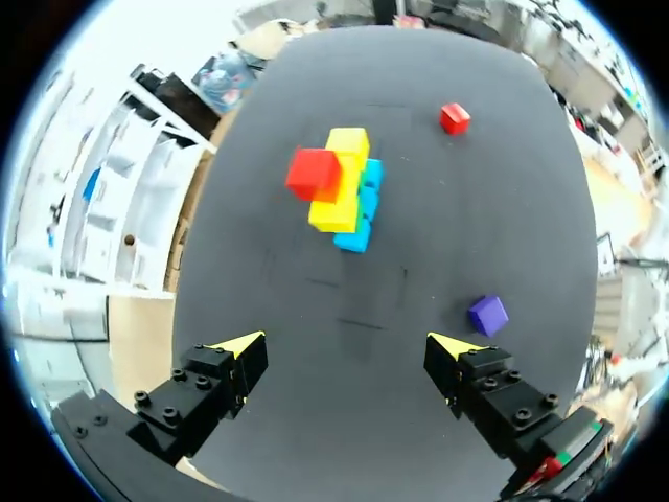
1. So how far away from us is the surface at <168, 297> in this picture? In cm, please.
I'd say 113.1cm.
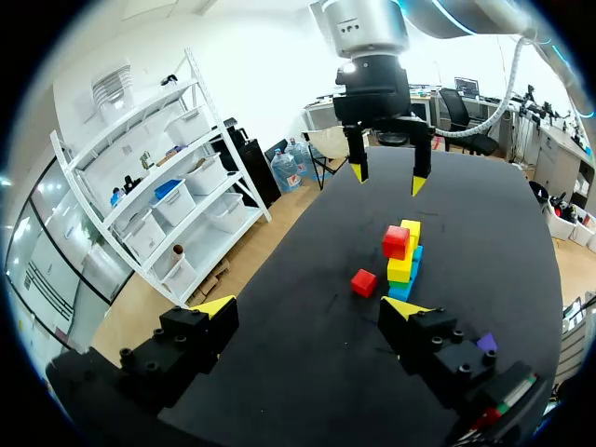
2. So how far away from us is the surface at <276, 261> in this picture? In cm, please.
I'd say 41.9cm.
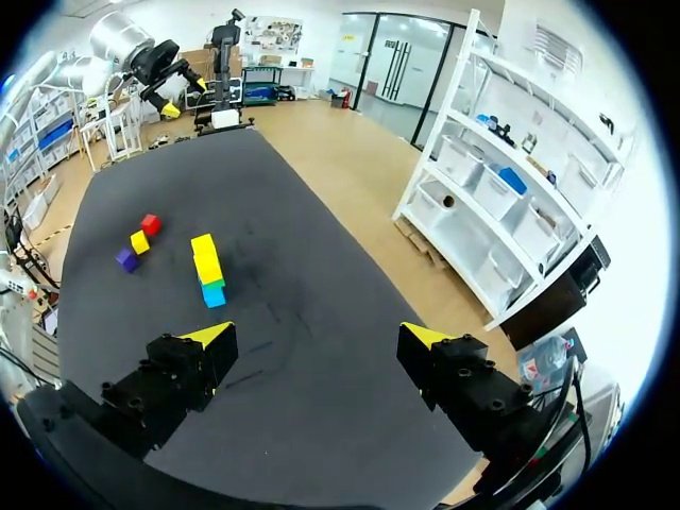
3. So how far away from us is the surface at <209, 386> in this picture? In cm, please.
I'd say 7.1cm.
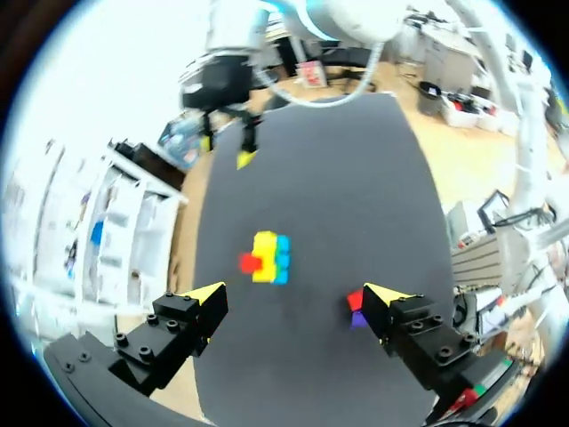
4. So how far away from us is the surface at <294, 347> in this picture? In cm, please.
I'd say 34.4cm.
